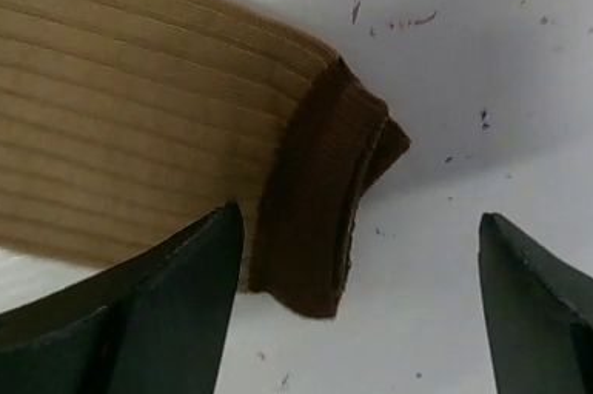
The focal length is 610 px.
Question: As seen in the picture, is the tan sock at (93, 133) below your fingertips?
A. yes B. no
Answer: B. no

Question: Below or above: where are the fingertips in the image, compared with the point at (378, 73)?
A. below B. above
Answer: A. below

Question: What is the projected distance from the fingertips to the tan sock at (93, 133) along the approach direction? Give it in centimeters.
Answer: 1.7 cm.

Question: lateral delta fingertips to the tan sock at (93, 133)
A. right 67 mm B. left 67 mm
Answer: B. left 67 mm

